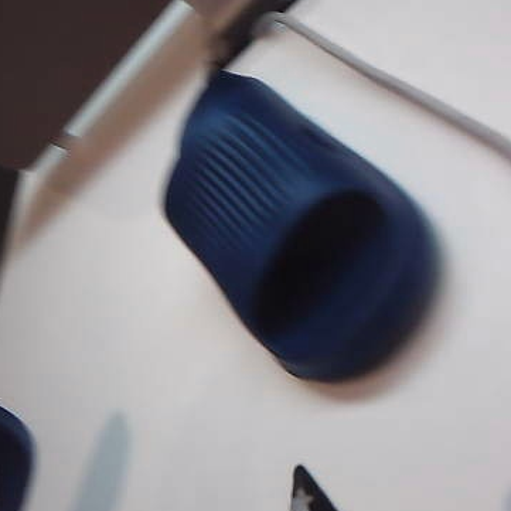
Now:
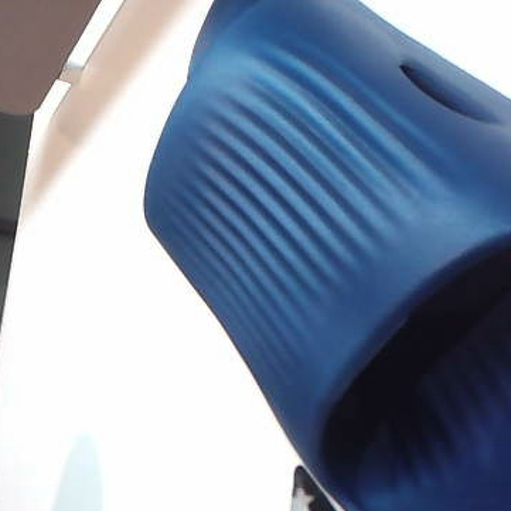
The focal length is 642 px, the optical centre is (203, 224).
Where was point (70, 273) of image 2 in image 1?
[58, 292]
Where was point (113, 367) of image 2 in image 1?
[99, 346]
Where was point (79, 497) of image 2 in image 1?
[63, 446]
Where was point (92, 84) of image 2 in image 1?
[84, 153]
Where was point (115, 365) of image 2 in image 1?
[101, 345]
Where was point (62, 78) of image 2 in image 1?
[58, 144]
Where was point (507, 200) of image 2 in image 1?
[339, 179]
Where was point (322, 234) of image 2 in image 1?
[260, 196]
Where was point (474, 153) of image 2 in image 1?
[329, 163]
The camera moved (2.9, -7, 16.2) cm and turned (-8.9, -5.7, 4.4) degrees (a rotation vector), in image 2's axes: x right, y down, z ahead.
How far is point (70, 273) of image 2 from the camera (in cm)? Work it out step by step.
Match in image 1: (58, 292)
Lens distortion: small
With the camera's turn undone = (58, 292) rotated by (8.9, 5.7, -4.4) degrees = (126, 200)
Disparity in y = 200 - 273 = -73 px
Pixels from centre = 200 - 224 = -24 px
Depth = (focal length * move down - pixels from centre * move ahead) / disparity = (642 * (-7) - (-24) * 16.2) / (-73) = (-4494 - (-388.8)) / (-73) = -4105.2 / (-73) = 56.2 cm
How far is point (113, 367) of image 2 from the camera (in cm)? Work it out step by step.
Match in image 1: (99, 346)
Lens distortion: small
With the camera's turn undone = (99, 346) rotated by (8.9, 5.7, -4.4) degrees = (171, 249)
Disparity in y = 249 - 367 = -118 px
Pixels from centre = 249 - 224 = 25 px
Depth = (focal length * move down - pixels from centre * move ahead) / disparity = (642 * (-7) - 25 * 16.2) / (-118) = (-4494 - 405) / (-118) = -4899 / (-118) = 41.5 cm
